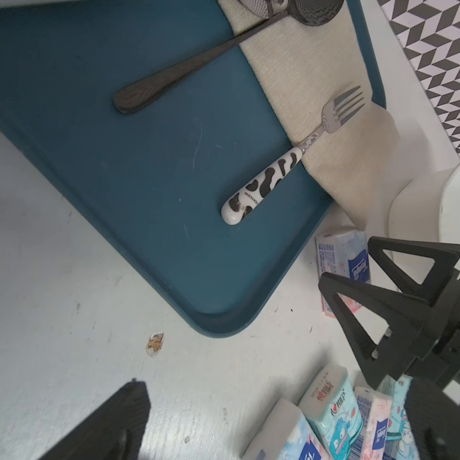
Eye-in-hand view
**Question:** Is the separation between the dark spoon at pixel 209,54 and the tool tip below 40 cm? True or false?
**Answer:** true

**Question:** The blue tray at pixel 103,139: offset from the fingertips, in the hand frame?
**Answer:** Should be 7.9 cm to the left, 6.2 cm up and 8.1 cm forward.

